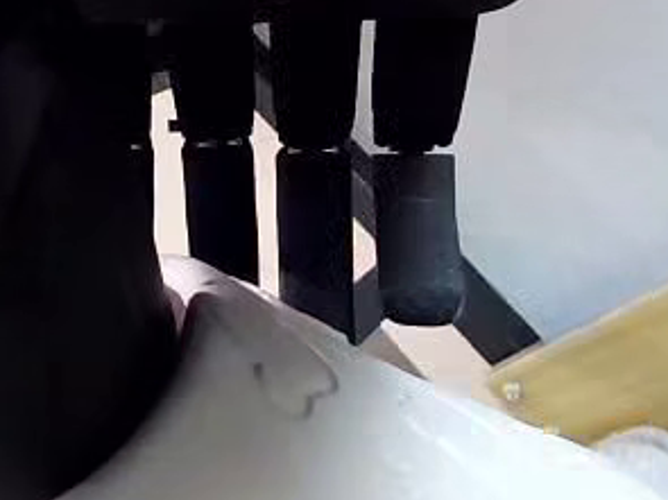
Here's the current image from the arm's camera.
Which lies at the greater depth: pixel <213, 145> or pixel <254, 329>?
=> pixel <213, 145>
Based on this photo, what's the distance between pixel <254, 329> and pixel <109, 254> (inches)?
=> about 1.1 inches
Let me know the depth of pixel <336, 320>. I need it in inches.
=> about 5.8 inches
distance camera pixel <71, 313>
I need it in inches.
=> about 2.6 inches
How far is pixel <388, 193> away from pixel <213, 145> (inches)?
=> about 1.5 inches
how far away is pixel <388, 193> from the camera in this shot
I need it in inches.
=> about 5.2 inches
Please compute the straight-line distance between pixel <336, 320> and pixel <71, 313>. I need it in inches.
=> about 3.3 inches
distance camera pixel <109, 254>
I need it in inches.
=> about 2.7 inches
